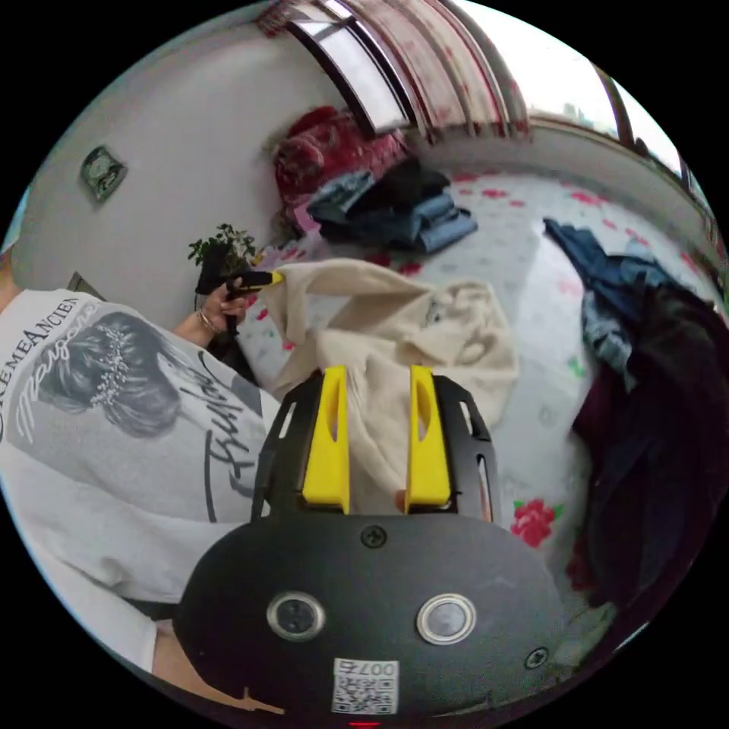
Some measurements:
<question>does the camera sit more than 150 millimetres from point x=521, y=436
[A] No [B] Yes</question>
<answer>B</answer>
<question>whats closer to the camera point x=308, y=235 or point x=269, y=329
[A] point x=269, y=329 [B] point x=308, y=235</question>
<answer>A</answer>
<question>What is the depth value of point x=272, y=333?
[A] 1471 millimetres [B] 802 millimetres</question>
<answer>B</answer>
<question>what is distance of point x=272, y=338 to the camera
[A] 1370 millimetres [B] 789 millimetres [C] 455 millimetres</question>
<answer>B</answer>
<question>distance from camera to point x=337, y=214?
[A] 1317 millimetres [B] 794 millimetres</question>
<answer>B</answer>
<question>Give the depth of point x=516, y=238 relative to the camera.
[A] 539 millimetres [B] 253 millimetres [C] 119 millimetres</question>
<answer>A</answer>
